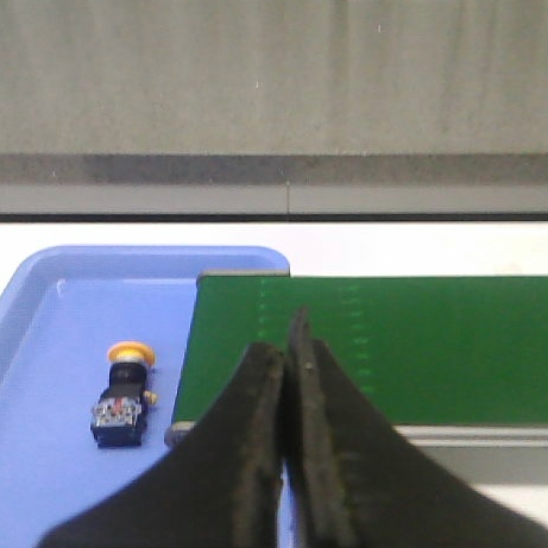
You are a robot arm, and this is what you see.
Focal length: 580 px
(1) To retreat from the blue tray near [5, 461], should a gripper at the image's centre head left or right in the picture?
[1] left [2] right
Solution: [2]
(2) Should a planner that only sees the right half of the picture be able to grasp the yellow cap near [126, 348]?
[1] no [2] yes
Solution: [1]
(3) For a grab at the centre of this view, which way should the robot correct to get the blue tray near [5, 461], left or right?
[1] left [2] right
Solution: [1]
